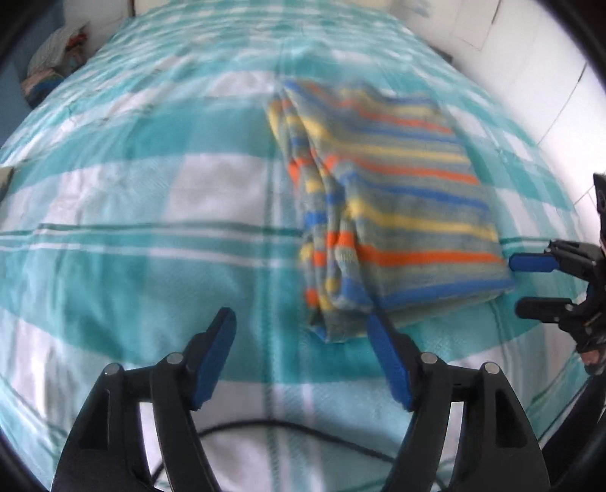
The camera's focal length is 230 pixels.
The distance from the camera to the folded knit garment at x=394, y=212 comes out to 15.3 centimetres.
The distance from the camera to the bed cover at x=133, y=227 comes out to 13.5 centimetres.
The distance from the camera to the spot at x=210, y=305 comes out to 12.0 centimetres.
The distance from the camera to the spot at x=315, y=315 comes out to 12.2 centimetres.
